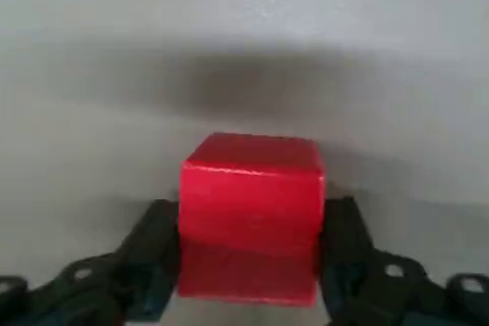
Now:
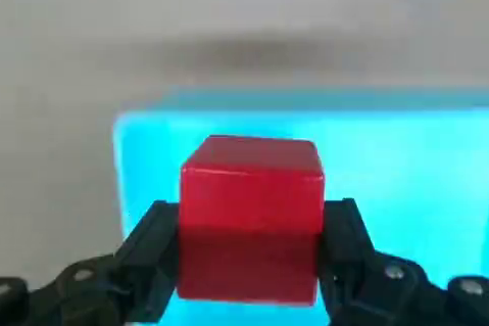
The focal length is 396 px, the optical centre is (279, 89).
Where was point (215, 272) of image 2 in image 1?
moved
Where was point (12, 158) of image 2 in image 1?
out of view
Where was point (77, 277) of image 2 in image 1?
on the gripper
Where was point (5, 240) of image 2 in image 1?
out of view
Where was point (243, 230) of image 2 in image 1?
moved
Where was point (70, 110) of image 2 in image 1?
out of view
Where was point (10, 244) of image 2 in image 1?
out of view
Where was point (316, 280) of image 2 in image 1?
on the gripper
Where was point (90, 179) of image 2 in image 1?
out of view
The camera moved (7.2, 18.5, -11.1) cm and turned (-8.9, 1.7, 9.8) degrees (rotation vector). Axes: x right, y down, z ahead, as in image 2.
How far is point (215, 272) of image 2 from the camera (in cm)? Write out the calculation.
Match in image 1: it moved, so can't triangulate
Depth by eye ≈ 11.9 cm
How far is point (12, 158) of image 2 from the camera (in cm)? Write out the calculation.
Match in image 1: out of view, so can't triangulate
Depth by eye ≈ 34.1 cm
